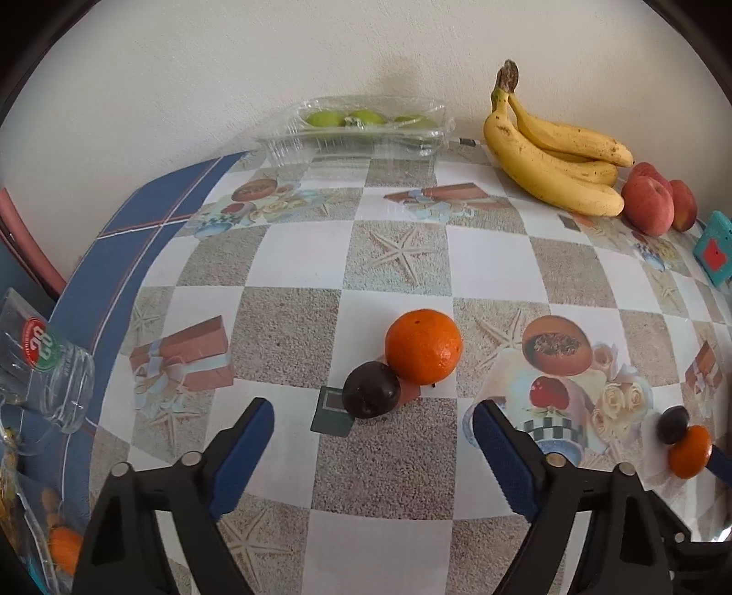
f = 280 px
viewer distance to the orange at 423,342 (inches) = 4.7
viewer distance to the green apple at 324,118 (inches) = 10.4
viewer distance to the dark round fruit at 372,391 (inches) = 4.7
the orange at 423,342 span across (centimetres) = 3.5
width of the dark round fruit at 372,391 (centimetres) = 2.6
